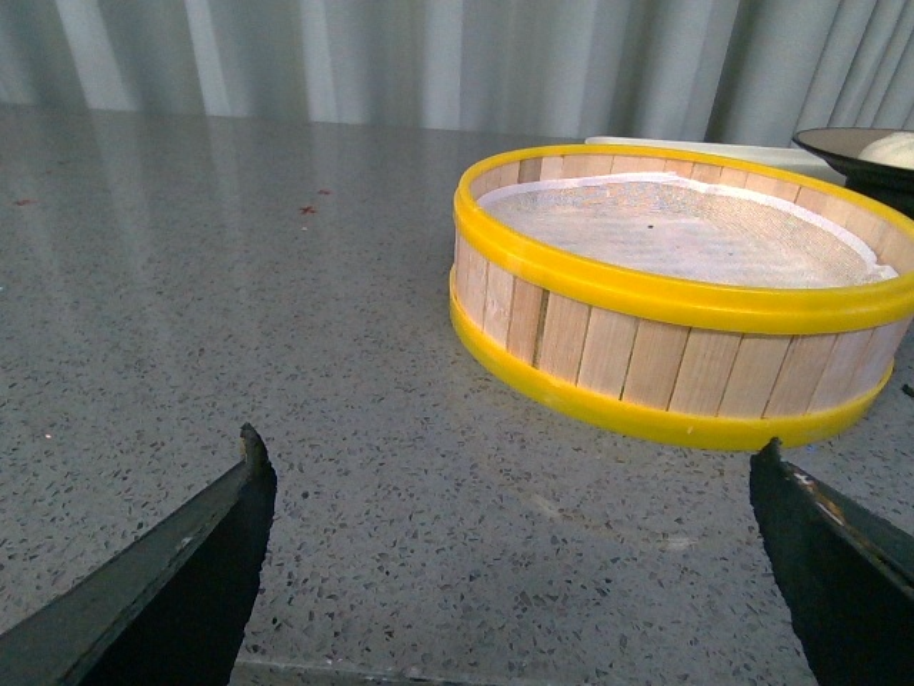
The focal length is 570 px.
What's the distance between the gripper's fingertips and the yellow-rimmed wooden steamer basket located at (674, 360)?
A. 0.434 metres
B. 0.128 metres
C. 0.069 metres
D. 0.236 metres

B

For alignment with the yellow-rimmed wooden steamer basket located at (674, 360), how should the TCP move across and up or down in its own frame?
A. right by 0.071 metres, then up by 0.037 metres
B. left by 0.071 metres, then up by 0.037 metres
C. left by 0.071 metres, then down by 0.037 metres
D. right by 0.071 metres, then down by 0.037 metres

D

